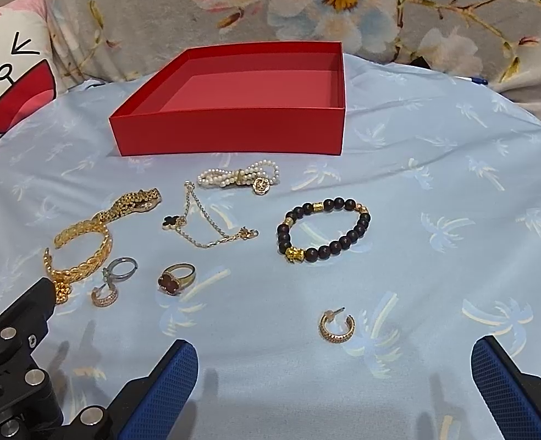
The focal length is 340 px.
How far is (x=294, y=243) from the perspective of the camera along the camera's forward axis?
0.720 ft

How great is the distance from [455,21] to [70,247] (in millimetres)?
624

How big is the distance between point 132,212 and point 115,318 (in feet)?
0.348

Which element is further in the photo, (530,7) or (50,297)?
(530,7)

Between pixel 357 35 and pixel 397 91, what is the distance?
0.178 metres

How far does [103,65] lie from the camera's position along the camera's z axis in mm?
627

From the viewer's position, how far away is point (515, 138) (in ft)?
1.170

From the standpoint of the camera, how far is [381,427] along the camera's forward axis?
11.8 cm

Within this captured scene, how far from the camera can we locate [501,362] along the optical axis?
2.97 inches

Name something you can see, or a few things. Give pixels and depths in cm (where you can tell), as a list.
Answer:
- empty red box (229, 130): 31.3 cm
- red clover ring (177, 279)
- dark bead bracelet (325, 231)

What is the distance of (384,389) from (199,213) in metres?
0.179

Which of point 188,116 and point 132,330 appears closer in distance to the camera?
point 132,330

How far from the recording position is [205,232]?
234mm

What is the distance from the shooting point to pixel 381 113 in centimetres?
38.8

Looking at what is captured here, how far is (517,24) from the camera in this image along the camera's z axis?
0.401 metres

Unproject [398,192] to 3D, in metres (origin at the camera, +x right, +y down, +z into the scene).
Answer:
(0.102, -0.024, 0.260)

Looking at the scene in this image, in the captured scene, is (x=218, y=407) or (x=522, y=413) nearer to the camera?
(x=522, y=413)

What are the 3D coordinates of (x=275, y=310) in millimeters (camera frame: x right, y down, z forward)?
(2, 48, 176)
